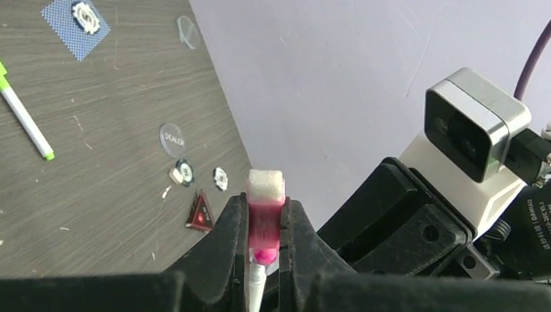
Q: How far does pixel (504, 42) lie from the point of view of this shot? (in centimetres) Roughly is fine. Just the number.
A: 67
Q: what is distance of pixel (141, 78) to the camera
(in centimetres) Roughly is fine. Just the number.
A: 56
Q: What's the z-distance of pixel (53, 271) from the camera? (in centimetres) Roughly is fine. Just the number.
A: 36
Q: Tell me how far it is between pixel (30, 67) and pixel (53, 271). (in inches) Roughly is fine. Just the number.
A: 8
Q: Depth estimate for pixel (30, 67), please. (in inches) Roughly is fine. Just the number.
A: 16
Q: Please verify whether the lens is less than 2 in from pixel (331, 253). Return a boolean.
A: False
